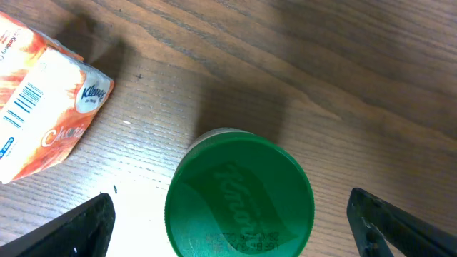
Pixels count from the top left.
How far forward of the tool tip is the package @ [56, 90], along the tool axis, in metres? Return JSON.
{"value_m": 0.045}
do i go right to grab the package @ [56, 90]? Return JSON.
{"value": false}
